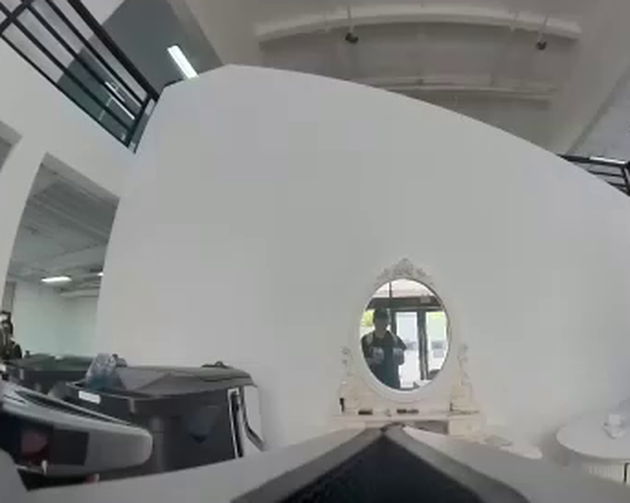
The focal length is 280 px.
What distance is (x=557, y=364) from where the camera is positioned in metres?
0.988

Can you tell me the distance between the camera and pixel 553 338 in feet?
3.406

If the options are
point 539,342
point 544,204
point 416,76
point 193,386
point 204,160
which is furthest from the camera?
point 416,76

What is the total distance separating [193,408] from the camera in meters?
0.796

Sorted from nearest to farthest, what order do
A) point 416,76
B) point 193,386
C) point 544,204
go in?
point 193,386, point 544,204, point 416,76

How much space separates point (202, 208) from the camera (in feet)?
5.946

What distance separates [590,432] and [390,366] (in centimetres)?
99.1

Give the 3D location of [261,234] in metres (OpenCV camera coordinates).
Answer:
(-0.307, -0.102, 1.641)

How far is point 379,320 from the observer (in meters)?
1.349

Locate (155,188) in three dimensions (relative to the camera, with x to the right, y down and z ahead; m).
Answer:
(-1.173, -0.476, 2.005)

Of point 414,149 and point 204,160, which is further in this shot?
point 204,160

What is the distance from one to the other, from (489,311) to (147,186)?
2415 mm

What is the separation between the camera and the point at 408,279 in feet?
4.454

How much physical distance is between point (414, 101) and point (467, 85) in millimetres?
3887

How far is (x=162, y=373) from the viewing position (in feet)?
3.003

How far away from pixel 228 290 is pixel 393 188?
110.0cm

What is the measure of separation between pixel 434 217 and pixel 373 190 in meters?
0.381

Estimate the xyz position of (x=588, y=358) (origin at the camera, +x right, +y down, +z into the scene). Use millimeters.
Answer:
(1418, 533, 939)

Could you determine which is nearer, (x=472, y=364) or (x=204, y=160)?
(x=472, y=364)

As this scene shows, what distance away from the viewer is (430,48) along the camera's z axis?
397.4 centimetres

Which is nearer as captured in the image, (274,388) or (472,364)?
(472,364)

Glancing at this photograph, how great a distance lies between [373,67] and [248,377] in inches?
207.12

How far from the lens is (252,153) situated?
6.165 ft
